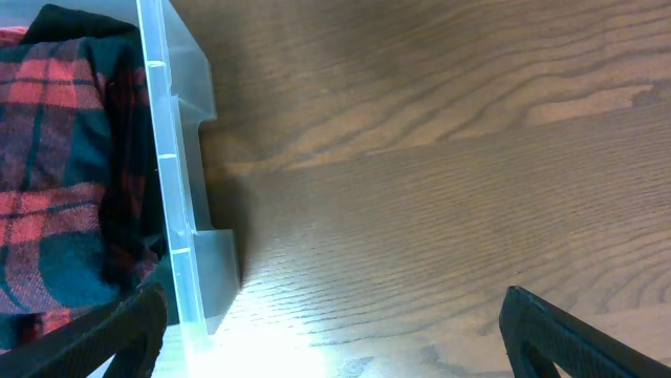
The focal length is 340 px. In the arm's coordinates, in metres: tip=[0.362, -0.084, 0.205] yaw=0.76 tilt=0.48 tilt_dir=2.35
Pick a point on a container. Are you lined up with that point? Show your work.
Container: pixel (206, 279)
Spot straight below the gripper: (335, 239)
Offset right in the image ≈ -0.076 m
Offset up in the image ≈ -0.015 m
Image right, in the arm's axes = (cos(yaw), sin(yaw)) = (cos(0.76), sin(0.76)) = (0.725, 0.689)
Image up, in the arm's axes = (-sin(yaw), cos(yaw)) = (-0.689, 0.725)
Move = offset right * image right + offset up * image up = -0.076 * (0.725, 0.689) + (-0.015) * (-0.689, 0.725) = (-0.045, -0.063) m
New position = tip + move = (0.362, -0.084) + (-0.045, -0.063) = (0.317, -0.147) m
Length of the move = sqrt((-0.045)^2 + (-0.063)^2) = 0.077 m
Lined up (within 0.02 m)? 0.077 >= 0.02, so no
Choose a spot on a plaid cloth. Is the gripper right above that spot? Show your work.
Plaid cloth: pixel (89, 147)
Spot straight below the gripper: (335, 239)
Offset right in the image ≈ -0.166 m
Offset up in the image ≈ 0.068 m
Image right, in the arm's axes = (cos(yaw), sin(yaw)) = (cos(0.76), sin(0.76)) = (0.725, 0.689)
Image up, in the arm's axes = (-sin(yaw), cos(yaw)) = (-0.689, 0.725)
Move = offset right * image right + offset up * image up = -0.166 * (0.725, 0.689) + 0.068 * (-0.689, 0.725) = (-0.167, -0.065) m
New position = tip + move = (0.362, -0.084) + (-0.167, -0.065) = (0.195, -0.149) m
Length of the move = sqrt((-0.167)^2 + (-0.065)^2) = 0.179 m
Lined up (within 0.02 m)? 0.179 >= 0.02, so no
